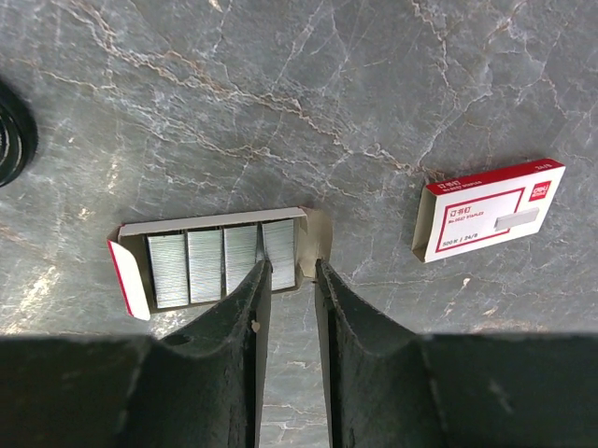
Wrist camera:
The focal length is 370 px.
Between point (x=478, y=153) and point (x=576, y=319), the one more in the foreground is point (x=478, y=153).
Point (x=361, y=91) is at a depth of 12.8 centimetres.
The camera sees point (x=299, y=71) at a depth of 11.8 centimetres.
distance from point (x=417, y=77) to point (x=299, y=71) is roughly 4.5 centimetres
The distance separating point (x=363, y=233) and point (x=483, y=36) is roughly 8.9 centimetres.
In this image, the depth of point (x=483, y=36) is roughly 13.0 centimetres.
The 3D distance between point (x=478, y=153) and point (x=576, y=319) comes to 22.2 centimetres.
